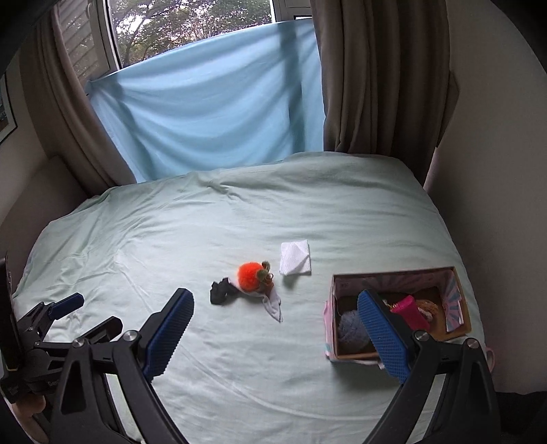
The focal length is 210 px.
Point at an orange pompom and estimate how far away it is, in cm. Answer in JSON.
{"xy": [248, 279], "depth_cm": 47.6}
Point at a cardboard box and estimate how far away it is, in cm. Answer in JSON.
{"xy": [439, 286], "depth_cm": 39.7}
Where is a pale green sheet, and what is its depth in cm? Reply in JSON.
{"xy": [245, 378], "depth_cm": 37.5}
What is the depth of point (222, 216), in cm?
69.0
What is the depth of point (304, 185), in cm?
71.1
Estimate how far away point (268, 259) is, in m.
0.57
